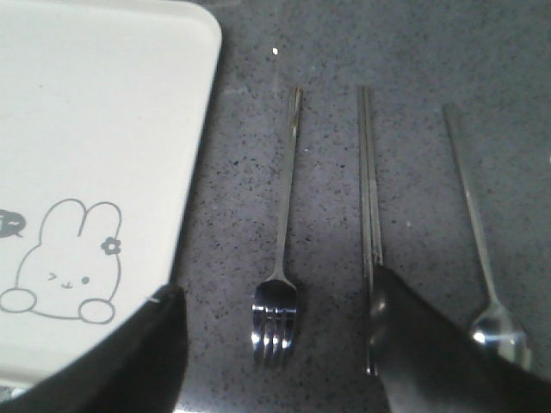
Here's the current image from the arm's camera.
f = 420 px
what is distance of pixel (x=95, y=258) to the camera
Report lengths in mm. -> 256 millimetres.
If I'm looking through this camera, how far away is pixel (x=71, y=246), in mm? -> 258 millimetres.
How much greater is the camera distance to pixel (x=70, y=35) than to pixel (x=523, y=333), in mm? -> 70 millimetres.
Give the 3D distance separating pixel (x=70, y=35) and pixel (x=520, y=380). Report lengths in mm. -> 343 millimetres.
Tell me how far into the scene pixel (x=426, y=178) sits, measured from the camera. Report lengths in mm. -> 279 millimetres.
